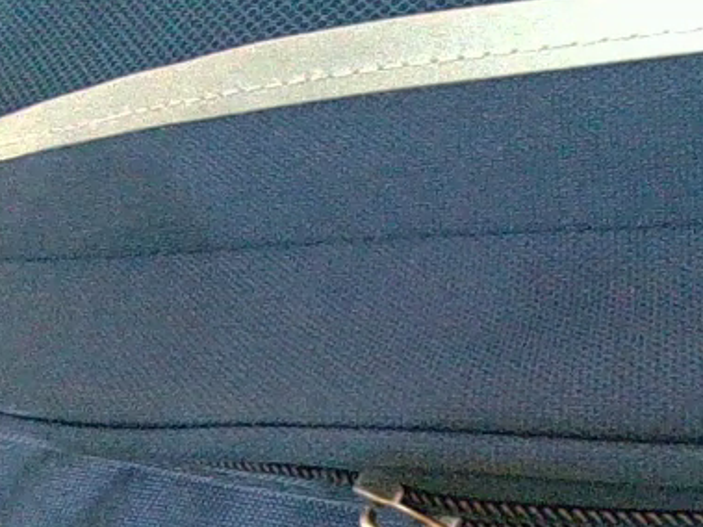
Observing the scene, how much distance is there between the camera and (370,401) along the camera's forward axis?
0.326 ft

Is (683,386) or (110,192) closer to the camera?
(683,386)

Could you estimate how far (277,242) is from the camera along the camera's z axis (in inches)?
4.72

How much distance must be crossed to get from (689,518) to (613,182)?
4.5cm

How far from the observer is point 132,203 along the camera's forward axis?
0.133 metres

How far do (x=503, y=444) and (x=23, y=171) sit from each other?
10.8cm

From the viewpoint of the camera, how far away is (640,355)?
88 mm

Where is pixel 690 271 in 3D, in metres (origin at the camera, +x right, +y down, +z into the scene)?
(0.044, 0.001, 0.091)

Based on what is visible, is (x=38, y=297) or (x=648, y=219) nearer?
(x=648, y=219)

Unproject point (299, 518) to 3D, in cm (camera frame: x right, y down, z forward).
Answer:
(-0.8, 4.1, 11.4)

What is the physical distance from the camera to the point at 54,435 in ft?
0.403

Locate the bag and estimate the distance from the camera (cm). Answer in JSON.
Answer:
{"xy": [429, 242], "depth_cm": 10.7}

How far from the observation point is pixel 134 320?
0.413ft

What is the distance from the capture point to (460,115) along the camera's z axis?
10.7 cm

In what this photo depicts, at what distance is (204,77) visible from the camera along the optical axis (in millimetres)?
130

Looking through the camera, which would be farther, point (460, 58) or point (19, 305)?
point (19, 305)

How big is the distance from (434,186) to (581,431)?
0.042m

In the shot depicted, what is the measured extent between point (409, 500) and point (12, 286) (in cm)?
9.2
